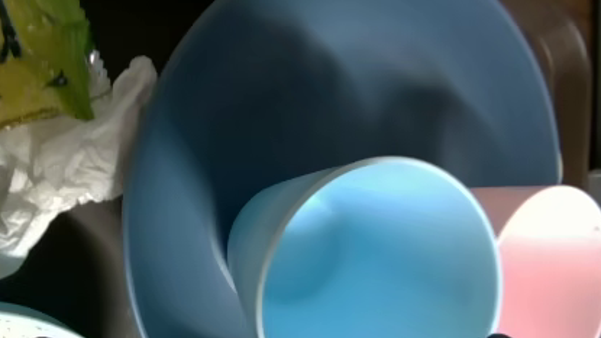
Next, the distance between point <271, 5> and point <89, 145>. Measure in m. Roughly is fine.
around 0.08 m
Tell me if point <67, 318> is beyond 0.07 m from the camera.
yes
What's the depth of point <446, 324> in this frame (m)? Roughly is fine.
around 0.15 m
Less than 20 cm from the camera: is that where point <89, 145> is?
yes
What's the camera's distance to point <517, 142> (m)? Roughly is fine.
around 0.23 m
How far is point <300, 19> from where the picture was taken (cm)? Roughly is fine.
around 19 cm
